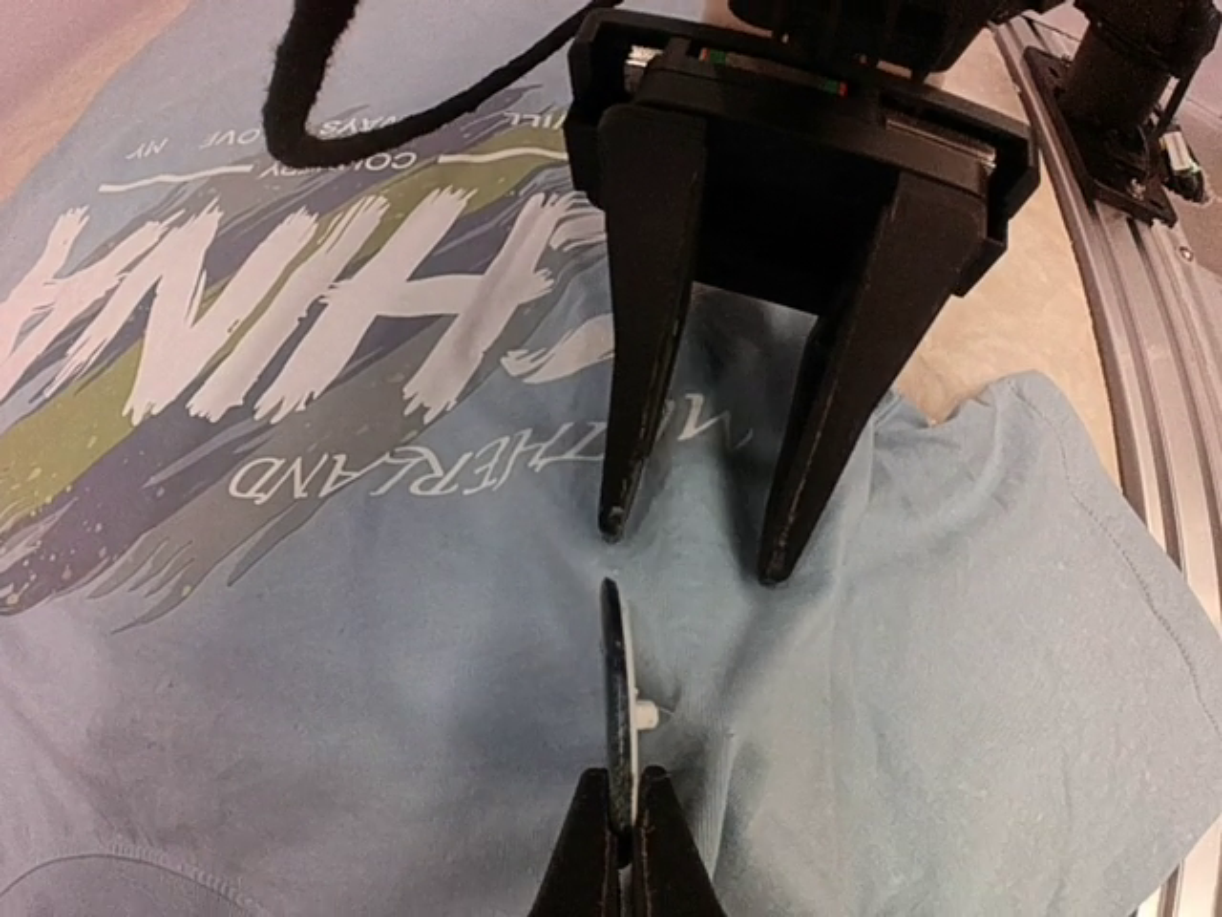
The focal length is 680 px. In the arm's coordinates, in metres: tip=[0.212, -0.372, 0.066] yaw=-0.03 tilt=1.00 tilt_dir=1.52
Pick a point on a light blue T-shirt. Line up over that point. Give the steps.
Light blue T-shirt: pixel (308, 558)
Spot straight below the gripper: (612, 806)
Gap right in the picture ≈ -0.082 m
Gap up in the picture ≈ 0.061 m
Picture right, in the arm's axes = (cos(yaw), sin(yaw)) = (cos(-0.03), sin(-0.03)) = (1.000, -0.030)
Picture up, in the arm's axes = (-sin(yaw), cos(yaw)) = (0.030, 1.000)
Move = gap right × picture right + gap up × picture up = -0.082 × (1.000, -0.030) + 0.061 × (0.030, 1.000) = (-0.080, 0.063) m
New position = tip + move = (0.212, -0.372) + (-0.080, 0.063) = (0.132, -0.309) m
Distance to move = √((-0.080)² + 0.063²) = 0.102 m
Already lined up (within 0.02 m)? 0.102 ≥ 0.02, so no
